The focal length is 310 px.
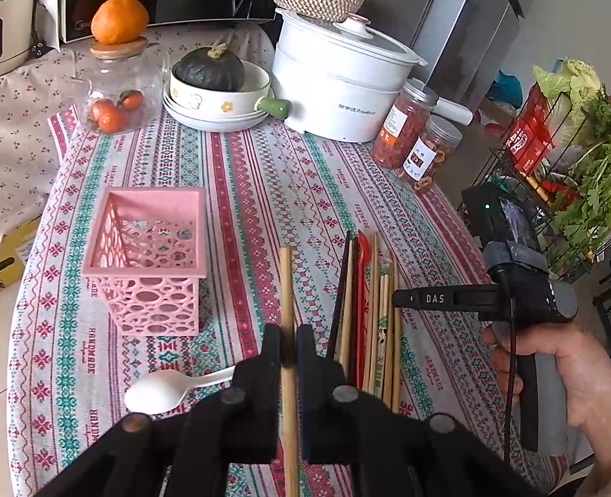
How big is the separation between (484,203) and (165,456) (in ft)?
0.789

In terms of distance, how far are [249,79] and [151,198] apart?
316 mm

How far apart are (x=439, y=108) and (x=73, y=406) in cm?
70.5

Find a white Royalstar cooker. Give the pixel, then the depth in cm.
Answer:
(337, 76), 39.0 cm

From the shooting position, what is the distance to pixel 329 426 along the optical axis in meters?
0.074

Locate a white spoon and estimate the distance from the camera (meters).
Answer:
(163, 393), 0.191 meters

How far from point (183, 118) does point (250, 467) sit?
416 mm

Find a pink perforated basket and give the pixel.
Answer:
(148,259)

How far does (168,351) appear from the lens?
227mm

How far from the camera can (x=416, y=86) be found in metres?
0.398

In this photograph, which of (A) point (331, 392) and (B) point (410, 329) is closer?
(A) point (331, 392)

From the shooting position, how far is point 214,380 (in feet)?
0.731

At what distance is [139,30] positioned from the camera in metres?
0.300

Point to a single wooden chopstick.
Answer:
(287, 286)

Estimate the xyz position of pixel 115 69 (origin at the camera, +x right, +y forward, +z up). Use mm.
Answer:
(-248, 310, 241)

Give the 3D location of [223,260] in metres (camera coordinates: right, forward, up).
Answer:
(-0.080, 0.298, -0.011)

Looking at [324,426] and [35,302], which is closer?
[324,426]

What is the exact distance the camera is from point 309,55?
38.1 cm

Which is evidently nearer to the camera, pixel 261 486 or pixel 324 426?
pixel 324 426

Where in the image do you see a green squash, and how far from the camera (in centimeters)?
[214,86], 36.8 centimeters

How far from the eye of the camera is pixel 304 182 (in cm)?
40.7

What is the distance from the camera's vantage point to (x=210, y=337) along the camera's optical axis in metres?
0.247
